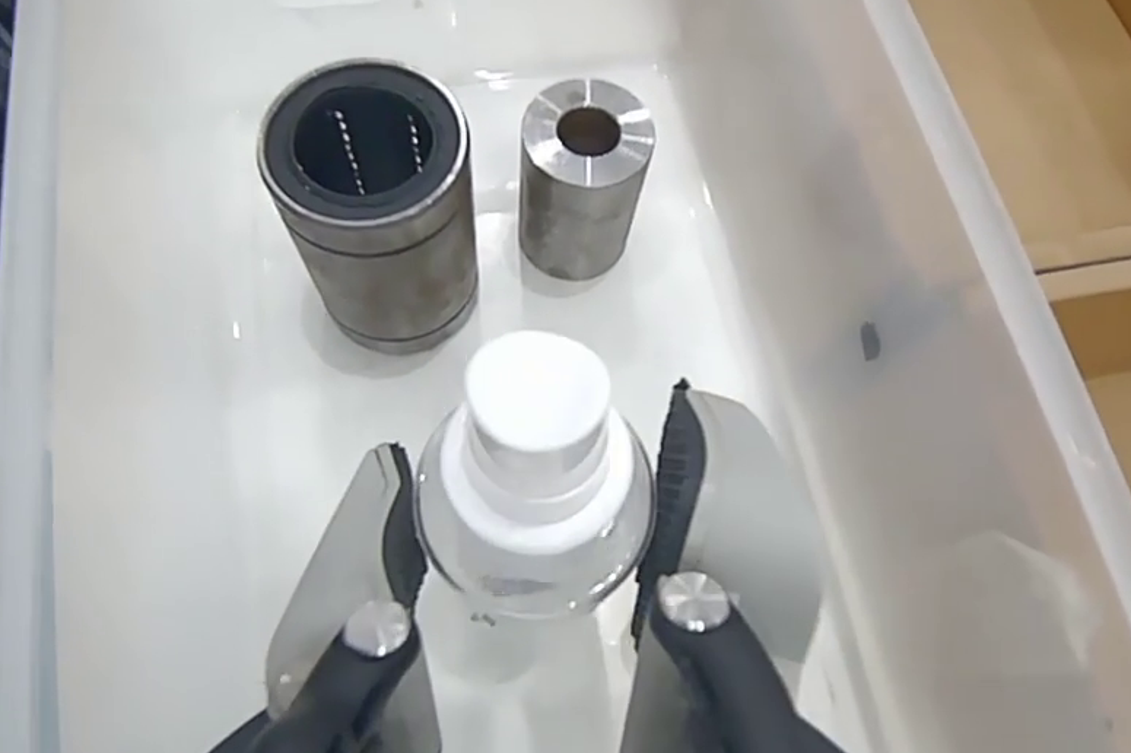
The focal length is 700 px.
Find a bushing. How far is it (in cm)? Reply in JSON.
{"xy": [584, 181], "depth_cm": 19.1}
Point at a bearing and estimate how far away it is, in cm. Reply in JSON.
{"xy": [372, 203], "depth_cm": 16.3}
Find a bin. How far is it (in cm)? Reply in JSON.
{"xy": [963, 145], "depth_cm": 14.2}
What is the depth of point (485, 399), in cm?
8.8
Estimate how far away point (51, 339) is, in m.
0.122
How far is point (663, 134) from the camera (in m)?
0.260
